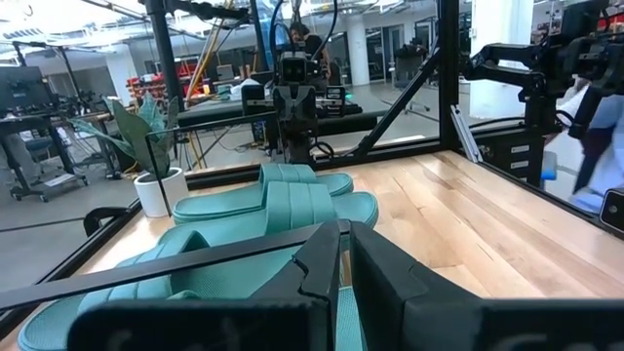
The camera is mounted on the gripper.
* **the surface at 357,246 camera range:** 0.088 m
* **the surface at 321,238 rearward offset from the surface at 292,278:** 0.023 m
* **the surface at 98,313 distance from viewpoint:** 0.036 m
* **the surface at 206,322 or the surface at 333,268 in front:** the surface at 206,322
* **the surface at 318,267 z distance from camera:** 0.071 m
